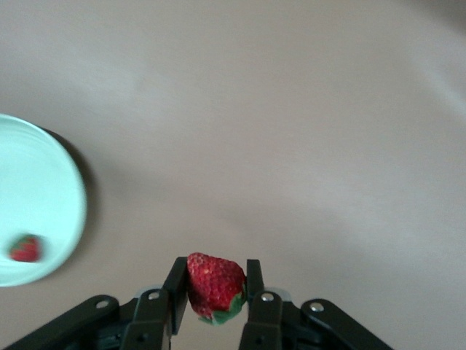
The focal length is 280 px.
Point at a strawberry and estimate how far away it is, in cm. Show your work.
Pixel: (215, 286)
Endpoints: (216, 257), (216, 324)
Size in pixels = 324 - 257 = 67 px
Actual size ≈ 3.2 cm
Depth = focal length * actual size / size in pixels = 280 * 3.2 / 67 = 13.4 cm
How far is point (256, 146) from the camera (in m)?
0.354
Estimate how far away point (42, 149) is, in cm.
33.8
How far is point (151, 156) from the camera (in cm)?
34.9
